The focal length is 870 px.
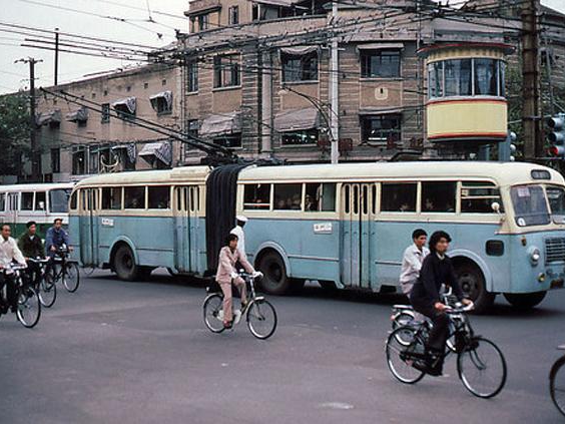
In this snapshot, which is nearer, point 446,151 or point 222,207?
point 222,207

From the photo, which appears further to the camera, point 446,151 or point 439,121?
point 446,151

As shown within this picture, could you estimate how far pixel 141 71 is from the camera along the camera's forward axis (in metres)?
48.9

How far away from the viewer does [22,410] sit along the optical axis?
860cm

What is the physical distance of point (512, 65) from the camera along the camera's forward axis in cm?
4266

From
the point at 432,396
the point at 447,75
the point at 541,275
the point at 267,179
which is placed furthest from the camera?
the point at 447,75

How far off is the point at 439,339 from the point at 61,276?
14.0 m

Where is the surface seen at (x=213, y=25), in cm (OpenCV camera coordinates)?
(-362, -984, 4582)

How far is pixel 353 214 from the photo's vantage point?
1812 cm

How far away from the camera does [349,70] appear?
39.7m

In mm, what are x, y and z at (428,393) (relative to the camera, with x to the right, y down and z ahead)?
(1561, 1942, 9285)

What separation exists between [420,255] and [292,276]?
26.4 ft

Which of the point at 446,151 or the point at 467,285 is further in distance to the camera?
the point at 446,151

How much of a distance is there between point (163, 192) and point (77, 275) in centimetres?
330

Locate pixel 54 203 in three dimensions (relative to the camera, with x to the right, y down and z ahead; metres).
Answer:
(-8.19, -0.29, 31.18)

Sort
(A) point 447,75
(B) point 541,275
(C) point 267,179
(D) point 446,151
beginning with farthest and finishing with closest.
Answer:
(D) point 446,151
(A) point 447,75
(C) point 267,179
(B) point 541,275

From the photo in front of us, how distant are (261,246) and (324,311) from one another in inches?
144

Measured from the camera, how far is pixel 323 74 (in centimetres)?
4037

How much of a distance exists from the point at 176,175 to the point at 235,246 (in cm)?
908

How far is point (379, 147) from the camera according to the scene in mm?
39646

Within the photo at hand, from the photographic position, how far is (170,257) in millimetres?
22382

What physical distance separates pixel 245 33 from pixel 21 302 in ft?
98.3

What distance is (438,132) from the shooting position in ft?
98.7
